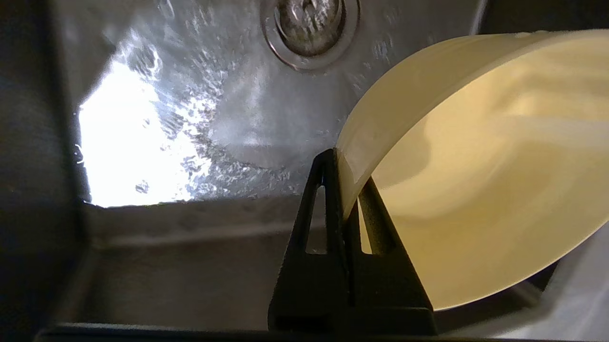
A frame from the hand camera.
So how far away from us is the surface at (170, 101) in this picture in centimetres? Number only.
32.8
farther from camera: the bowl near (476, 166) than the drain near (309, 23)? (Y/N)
N
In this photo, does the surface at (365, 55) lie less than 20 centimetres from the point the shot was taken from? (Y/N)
N
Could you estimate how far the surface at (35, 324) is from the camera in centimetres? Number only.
22.5
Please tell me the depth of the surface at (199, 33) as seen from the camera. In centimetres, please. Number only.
31.5
